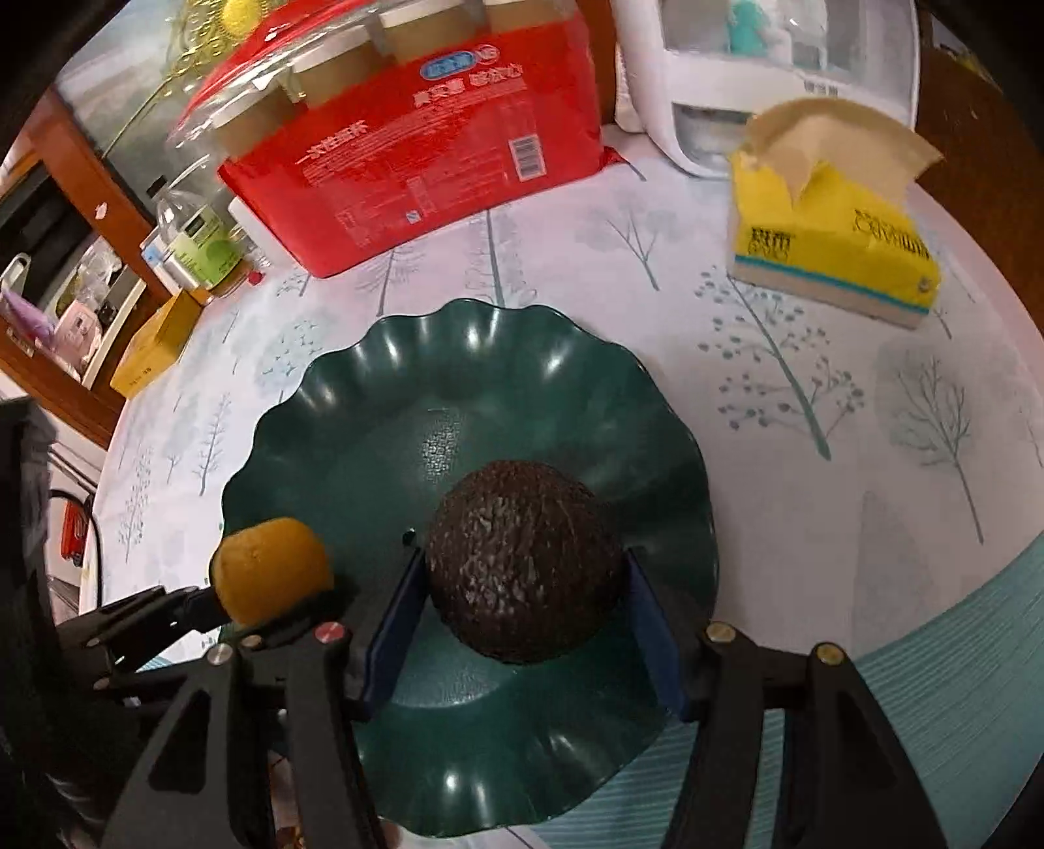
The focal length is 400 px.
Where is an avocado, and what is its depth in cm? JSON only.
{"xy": [527, 573], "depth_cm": 9.4}
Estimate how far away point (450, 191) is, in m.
0.252
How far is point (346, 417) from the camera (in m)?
0.198
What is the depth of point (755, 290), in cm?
18.4
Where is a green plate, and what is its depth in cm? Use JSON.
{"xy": [476, 741], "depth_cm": 12.0}
